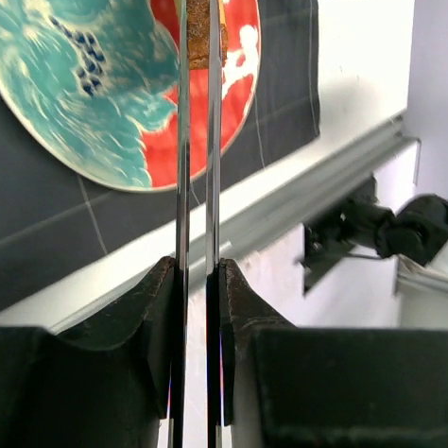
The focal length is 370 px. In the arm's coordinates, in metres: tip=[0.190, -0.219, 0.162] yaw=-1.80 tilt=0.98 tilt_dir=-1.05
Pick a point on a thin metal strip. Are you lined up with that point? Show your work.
Thin metal strip: pixel (178, 386)
Going straight down, the gripper lands at: (44, 207)
Offset right in the picture ~ -0.035 m (as if seen from straight overhead; perspective puts the point's pixel right of the landing spot)
Offset up in the picture ~ -0.022 m
Picture right, in the arm's axes = (cos(yaw), sin(yaw)) = (cos(-1.80), sin(-1.80)) = (-0.227, -0.974)
Picture up, in the arm's axes = (-sin(yaw), cos(yaw)) = (0.974, -0.227)
Move = offset right * picture right + offset up * picture up = -0.035 * (-0.227, -0.974) + (-0.022) * (0.974, -0.227) = (-0.013, 0.039) m
Goal = tip + move = (0.190, -0.219) + (-0.013, 0.039) = (0.177, -0.180) m
Length of the move = sqrt((-0.013)**2 + 0.039**2) = 0.041 m
Lined up (within 0.02 m)? 0.041 >= 0.02, so no
